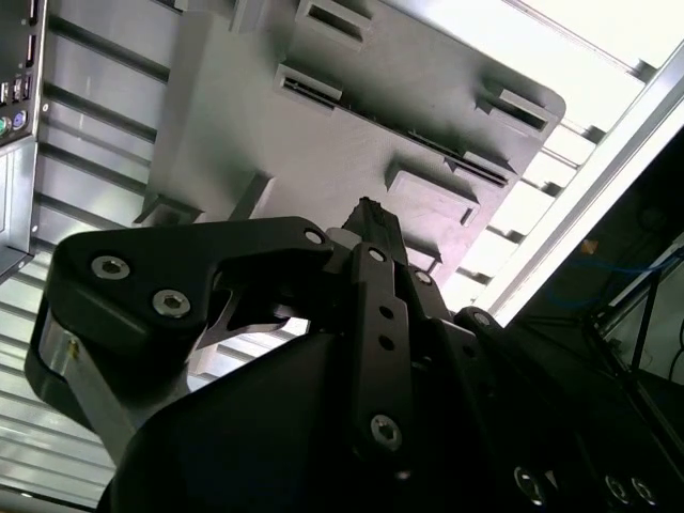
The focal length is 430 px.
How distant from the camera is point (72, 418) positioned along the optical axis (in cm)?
8.5

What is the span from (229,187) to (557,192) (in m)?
0.21

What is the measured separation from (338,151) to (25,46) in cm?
17.3

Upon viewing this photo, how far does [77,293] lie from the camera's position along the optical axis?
71mm

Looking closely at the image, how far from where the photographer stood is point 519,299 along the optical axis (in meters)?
0.32

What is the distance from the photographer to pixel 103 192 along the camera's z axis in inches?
11.36

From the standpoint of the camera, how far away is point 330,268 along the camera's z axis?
11.9cm

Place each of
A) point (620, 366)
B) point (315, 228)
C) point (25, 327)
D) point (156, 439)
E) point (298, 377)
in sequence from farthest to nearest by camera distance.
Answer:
1. point (620, 366)
2. point (25, 327)
3. point (315, 228)
4. point (298, 377)
5. point (156, 439)

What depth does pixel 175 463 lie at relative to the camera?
55 millimetres

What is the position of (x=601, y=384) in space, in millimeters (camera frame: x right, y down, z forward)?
(872, 439, 1402)

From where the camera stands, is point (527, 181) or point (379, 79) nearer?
point (379, 79)

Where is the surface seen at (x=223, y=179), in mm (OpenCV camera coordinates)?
(-75, -48, 273)

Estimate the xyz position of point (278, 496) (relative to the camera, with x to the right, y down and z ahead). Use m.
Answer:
(-0.009, 0.033, 0.058)

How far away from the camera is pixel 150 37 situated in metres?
0.24

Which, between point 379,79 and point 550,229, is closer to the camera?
point 379,79

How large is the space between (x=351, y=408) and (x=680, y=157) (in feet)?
4.32

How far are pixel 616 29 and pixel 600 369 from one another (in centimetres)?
114.4

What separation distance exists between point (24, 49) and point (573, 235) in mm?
345

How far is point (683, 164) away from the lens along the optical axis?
105.1 centimetres

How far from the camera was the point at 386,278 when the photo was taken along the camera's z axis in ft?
0.38

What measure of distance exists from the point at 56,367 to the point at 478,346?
91 mm

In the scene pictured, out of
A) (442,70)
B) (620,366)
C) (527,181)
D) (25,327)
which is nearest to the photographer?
(442,70)

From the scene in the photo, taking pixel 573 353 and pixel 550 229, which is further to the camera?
pixel 573 353
